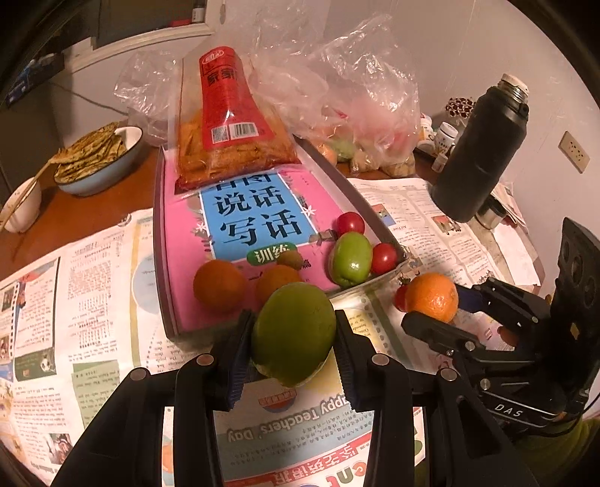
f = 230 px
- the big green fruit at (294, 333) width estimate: 0.04 m
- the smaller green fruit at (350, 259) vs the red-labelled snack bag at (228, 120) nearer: the smaller green fruit
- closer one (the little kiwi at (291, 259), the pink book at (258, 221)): the little kiwi
